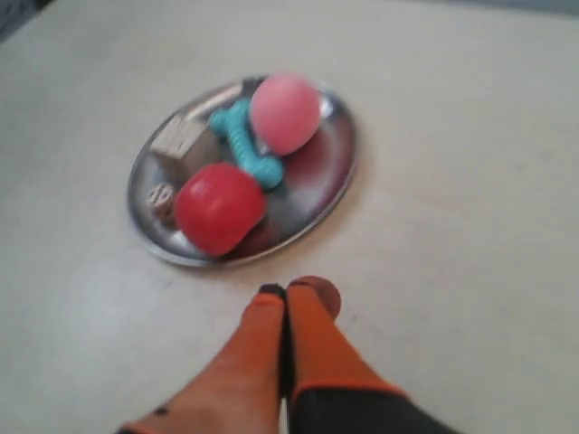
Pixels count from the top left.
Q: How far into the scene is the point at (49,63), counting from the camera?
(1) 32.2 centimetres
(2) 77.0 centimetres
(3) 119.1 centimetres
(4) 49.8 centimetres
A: (2) 77.0 centimetres
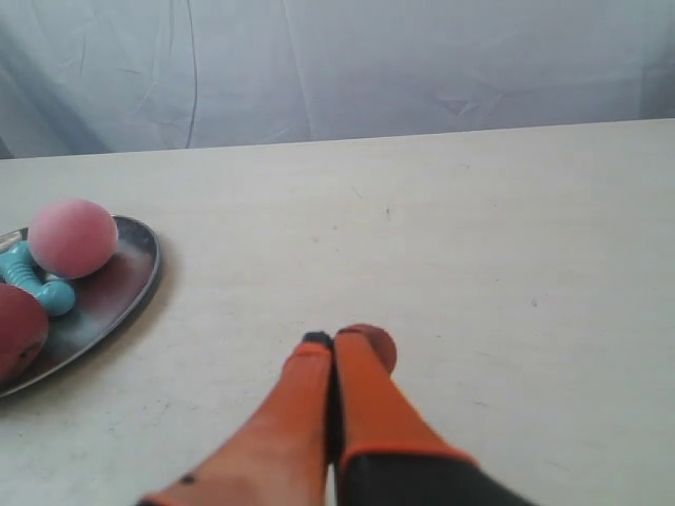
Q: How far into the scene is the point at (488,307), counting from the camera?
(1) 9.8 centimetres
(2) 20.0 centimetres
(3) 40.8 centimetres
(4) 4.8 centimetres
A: (3) 40.8 centimetres
